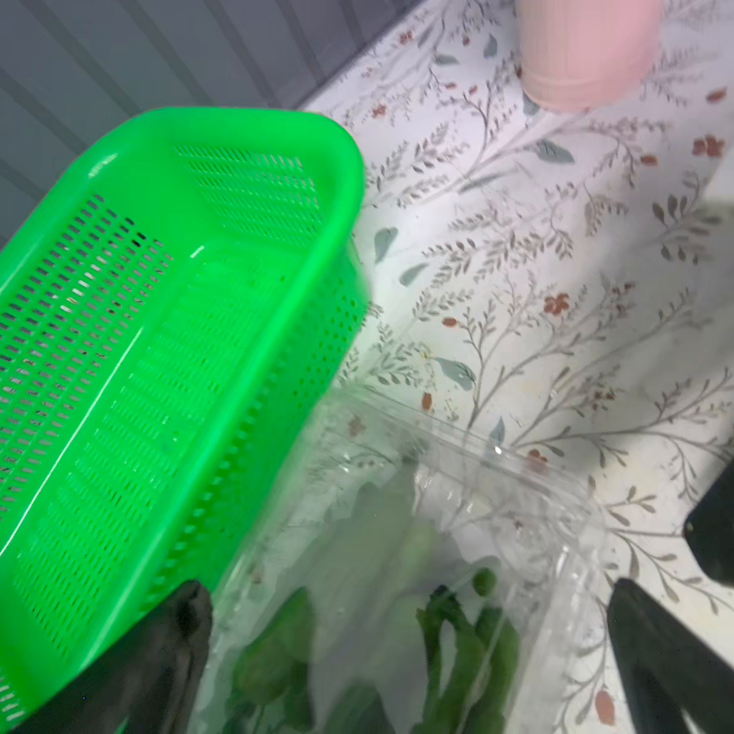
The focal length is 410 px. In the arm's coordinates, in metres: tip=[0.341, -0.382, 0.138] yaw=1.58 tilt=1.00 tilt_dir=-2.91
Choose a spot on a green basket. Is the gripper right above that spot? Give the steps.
Green basket: pixel (55, 475)
Going straight down, the gripper lands at: (480, 601)
Error right in the picture ~ -0.328 m
Error up in the picture ~ 0.082 m
Picture right, in the arm's axes = (cos(yaw), sin(yaw)) = (cos(1.58), sin(1.58)) = (-0.009, 1.000)
Picture up, in the arm's axes = (-sin(yaw), cos(yaw)) = (-1.000, -0.009)
Move = error right * picture right + error up * picture up = -0.328 * (-0.009, 1.000) + 0.082 * (-1.000, -0.009) = (-0.079, -0.329) m
New position = tip + move = (0.341, -0.382) + (-0.079, -0.329) = (0.262, -0.711) m
Distance to move = sqrt((-0.079)**2 + (-0.329)**2) = 0.338 m
Lined up (within 0.02 m)? 0.338 >= 0.02, so no
